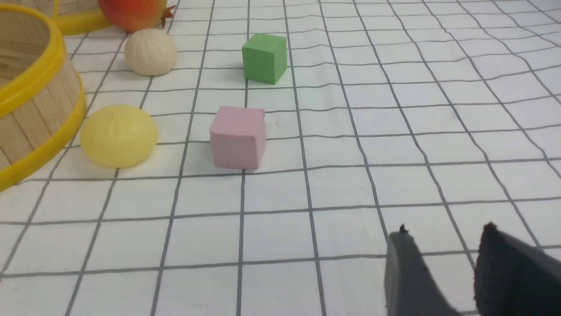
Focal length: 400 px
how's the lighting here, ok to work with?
Yes, bright and fairly even.
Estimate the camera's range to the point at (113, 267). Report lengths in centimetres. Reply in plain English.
Around 24.9 centimeters.
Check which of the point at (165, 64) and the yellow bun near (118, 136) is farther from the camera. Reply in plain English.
The point at (165, 64) is more distant.
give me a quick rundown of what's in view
A white surface with a dark grid of lines holds a green block, a pink block, and rounded yellow and off-white objects. Part of a round yellow container is at the left edge, with a reddish-orange object at the top left. Dark gripper fingers show at the bottom right.
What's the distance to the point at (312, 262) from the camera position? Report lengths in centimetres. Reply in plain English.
Close to 24.7 centimeters.
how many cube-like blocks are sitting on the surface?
There are two cube-like blocks, one green and one pink.
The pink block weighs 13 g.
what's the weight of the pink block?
13 g
